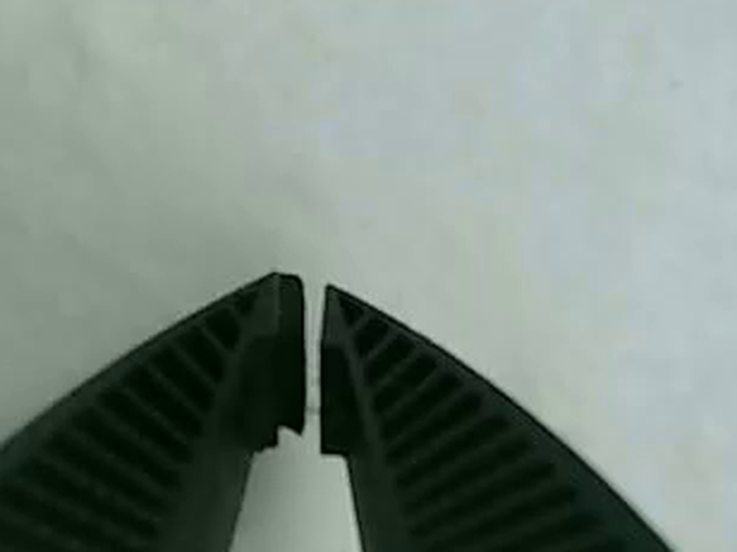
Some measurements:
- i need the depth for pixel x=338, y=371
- 12.0 centimeters
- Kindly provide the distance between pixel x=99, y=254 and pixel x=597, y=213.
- 6.4 centimeters
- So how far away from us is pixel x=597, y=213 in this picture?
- 14.0 centimeters
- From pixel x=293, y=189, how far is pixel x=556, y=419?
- 4.5 centimeters
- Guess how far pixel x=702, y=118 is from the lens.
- 14.1 centimeters
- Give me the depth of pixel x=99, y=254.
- 13.8 centimeters
